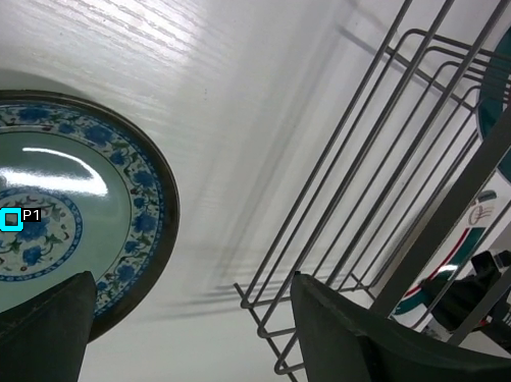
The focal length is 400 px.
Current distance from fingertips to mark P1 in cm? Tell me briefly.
The fingertips are 9.1 centimetres from mark P1.
